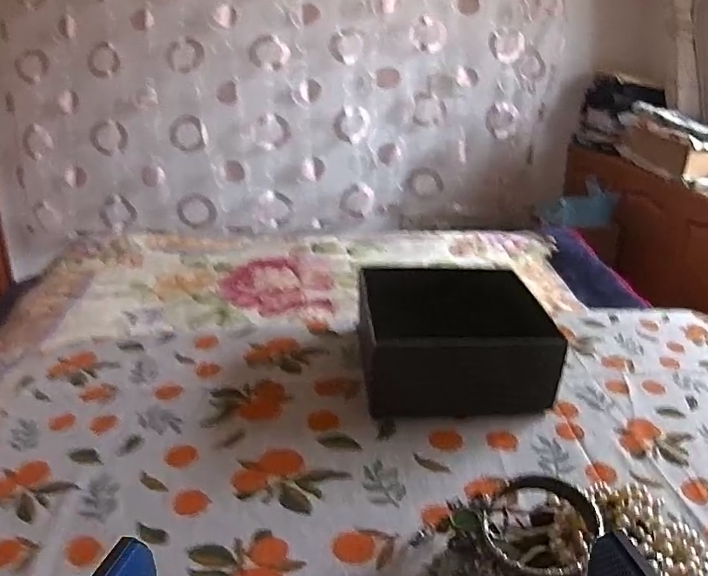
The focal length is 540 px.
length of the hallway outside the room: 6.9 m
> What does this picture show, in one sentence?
It shows an open black box and a heap of beaded jewellery on patterned cloths, with a circle-patterned curtain behind them.
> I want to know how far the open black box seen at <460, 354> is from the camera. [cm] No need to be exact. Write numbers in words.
thirty-two centimetres
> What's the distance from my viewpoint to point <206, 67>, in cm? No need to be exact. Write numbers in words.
one hundred ninety centimetres
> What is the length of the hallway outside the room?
6.9 m
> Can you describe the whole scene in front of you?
An open black box sits on a white cloth printed with orange fruit and leaves, with a pile of beaded jewellery and a dark bangle near the bottom right. Behind it is a cream floral cover, and a pale sheer curtain with a pattern of circles hangs across the back. At the right, papers and other items are stacked on a brown wooden cabinet.
